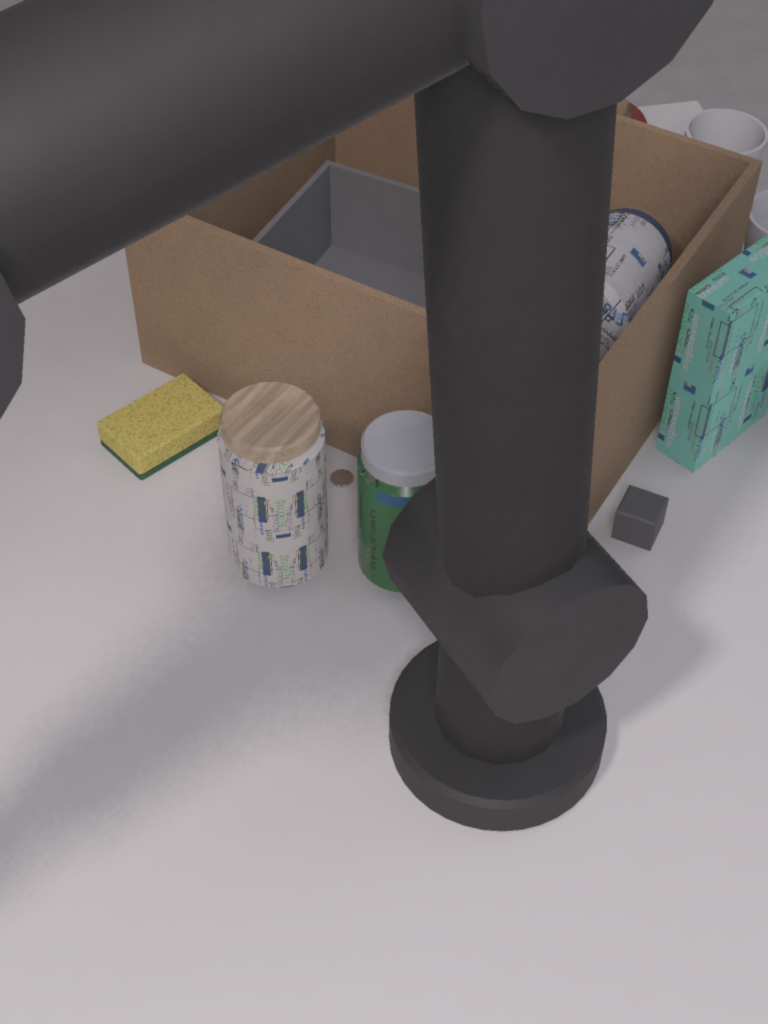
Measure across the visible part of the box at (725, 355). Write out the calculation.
Actual size ≈ 17.5 cm
Endpoints: (703, 464), (749, 247)
Size in pixels = sqrt((749 - 703)^2 + (464 - 247)^2) = 222 px
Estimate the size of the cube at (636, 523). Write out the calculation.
Actual size ≈ 4.1 cm
Endpoints: (630, 543), (648, 491)
Size in pixels = sqrt((648 - 630)^2 + (543 - 491)^2) = 55 px
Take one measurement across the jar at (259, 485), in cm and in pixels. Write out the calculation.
Actual size ≈ 7.1 cm
Endpoints: (223, 487), (326, 482)
Size in pixels = sqrt((326 - 223)^2 + (487 - 482)^2) = 103 px
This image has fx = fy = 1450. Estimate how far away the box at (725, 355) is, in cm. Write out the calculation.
Depth = focal length * actual size / size in pixels = 1450 * 17.5 / 222 = 114.3 cm
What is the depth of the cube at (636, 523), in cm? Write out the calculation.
Depth = focal length * actual size / size in pixels = 1450 * 4.1 / 55 = 108.1 cm
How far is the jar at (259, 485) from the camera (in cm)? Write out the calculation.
Depth = focal length * actual size / size in pixels = 1450 * 7.1 / 103 = 100.0 cm
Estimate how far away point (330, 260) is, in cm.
130.7
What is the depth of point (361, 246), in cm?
130.6
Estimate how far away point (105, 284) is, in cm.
129.1
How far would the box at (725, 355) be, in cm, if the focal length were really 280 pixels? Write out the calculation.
Depth = focal length * actual size / size in pixels = 280 * 17.5 / 222 = 22.1 cm
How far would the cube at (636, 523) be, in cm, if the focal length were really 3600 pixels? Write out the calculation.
Depth = focal length * actual size / size in pixels = 3600 * 4.1 / 55 = 268.4 cm
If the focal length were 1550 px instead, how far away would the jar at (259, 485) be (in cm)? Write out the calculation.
Depth = focal length * actual size / size in pixels = 1550 * 7.1 / 103 = 106.8 cm
